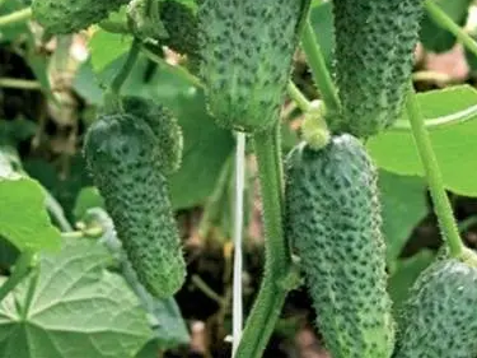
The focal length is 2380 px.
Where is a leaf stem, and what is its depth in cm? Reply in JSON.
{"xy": [434, 176], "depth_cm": 94.5}
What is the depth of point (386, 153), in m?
1.152
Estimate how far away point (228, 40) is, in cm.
83.2
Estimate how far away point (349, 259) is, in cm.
88.8
